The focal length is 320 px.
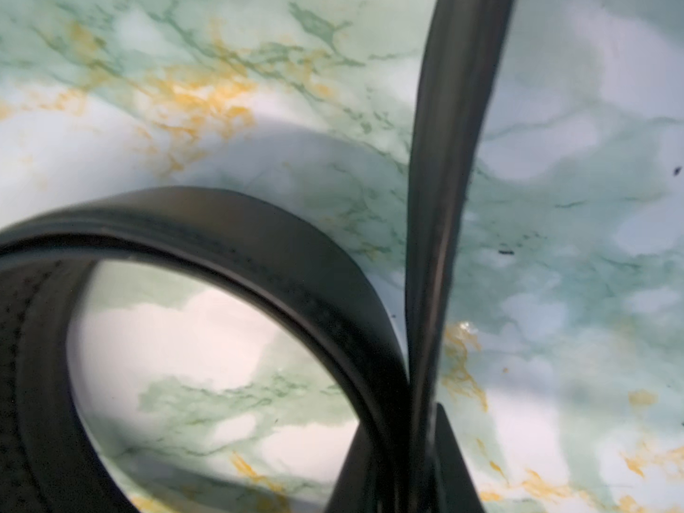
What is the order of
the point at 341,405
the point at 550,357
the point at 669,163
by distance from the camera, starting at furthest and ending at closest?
the point at 341,405
the point at 550,357
the point at 669,163

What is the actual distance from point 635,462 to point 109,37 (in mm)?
220

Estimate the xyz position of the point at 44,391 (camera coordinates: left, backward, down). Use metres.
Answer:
(0.102, -0.132, 0.043)

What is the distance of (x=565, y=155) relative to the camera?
3.23 inches

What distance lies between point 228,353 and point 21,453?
2.96 inches

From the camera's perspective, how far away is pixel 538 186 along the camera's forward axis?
0.086 m

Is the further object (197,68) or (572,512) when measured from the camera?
(572,512)

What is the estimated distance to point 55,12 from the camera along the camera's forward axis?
97 mm

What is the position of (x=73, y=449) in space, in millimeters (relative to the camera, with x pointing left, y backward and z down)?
(101, -145, 69)

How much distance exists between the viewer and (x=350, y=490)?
0.224 ft

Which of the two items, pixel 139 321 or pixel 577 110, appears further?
pixel 139 321

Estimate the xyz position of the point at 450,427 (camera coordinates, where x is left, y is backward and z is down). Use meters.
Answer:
(-0.025, -0.070, 0.036)

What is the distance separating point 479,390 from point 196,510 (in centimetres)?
13.1

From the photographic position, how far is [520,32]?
0.076 m

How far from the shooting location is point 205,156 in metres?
0.104

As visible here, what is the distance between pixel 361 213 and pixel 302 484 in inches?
4.30

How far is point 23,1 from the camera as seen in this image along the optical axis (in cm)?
9.8

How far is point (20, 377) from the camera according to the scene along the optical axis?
0.402 ft

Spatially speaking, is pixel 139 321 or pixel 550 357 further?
pixel 139 321

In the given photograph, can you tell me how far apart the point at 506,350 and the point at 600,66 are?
86 mm

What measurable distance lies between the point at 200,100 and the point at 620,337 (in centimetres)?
15.1

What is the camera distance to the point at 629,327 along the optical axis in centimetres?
9.3

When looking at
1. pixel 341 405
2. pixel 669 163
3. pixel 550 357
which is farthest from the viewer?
pixel 341 405
